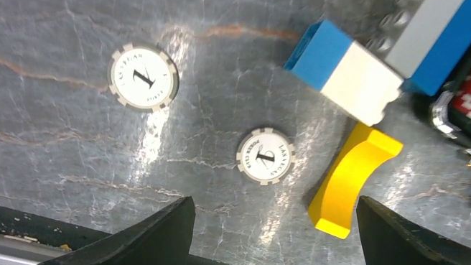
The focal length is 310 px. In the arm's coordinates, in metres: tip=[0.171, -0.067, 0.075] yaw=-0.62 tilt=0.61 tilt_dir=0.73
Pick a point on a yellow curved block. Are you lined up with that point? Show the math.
Yellow curved block: pixel (370, 147)
Where the gripper would land if it went straight down: (260, 166)
Gap right in the picture: about 0.068 m
Gap up in the picture: about 0.015 m
Picture right, in the arm's axes = (cos(yaw), sin(yaw)) = (cos(-0.62), sin(-0.62)) = (0.814, -0.581)
Picture up, in the arm's axes = (-sin(yaw), cos(yaw)) = (0.581, 0.814)
Move = gap right * picture right + gap up * picture up = 0.068 * (0.814, -0.581) + 0.015 * (0.581, 0.814) = (0.064, -0.027) m
New position = tip + move = (0.171, -0.067) + (0.064, -0.027) = (0.235, -0.094) m
Distance to move = sqrt(0.064^2 + (-0.027)^2) = 0.069 m
Lined up (within 0.02 m)? 0.069 >= 0.02, so no
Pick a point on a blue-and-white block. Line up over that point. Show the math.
Blue-and-white block: pixel (334, 64)
Where the gripper would land if it went straight down: (260, 166)
Gap right in the picture: about 0.037 m
Gap up in the picture: about 0.065 m
Picture right, in the arm's axes = (cos(yaw), sin(yaw)) = (cos(-0.62), sin(-0.62)) = (0.814, -0.581)
Picture up, in the arm's axes = (-sin(yaw), cos(yaw)) = (0.581, 0.814)
Move = gap right * picture right + gap up * picture up = 0.037 * (0.814, -0.581) + 0.065 * (0.581, 0.814) = (0.068, 0.031) m
New position = tip + move = (0.171, -0.067) + (0.068, 0.031) = (0.239, -0.036) m
Distance to move = sqrt(0.068^2 + 0.031^2) = 0.075 m
Already lined up (within 0.02 m)? 0.075 >= 0.02, so no
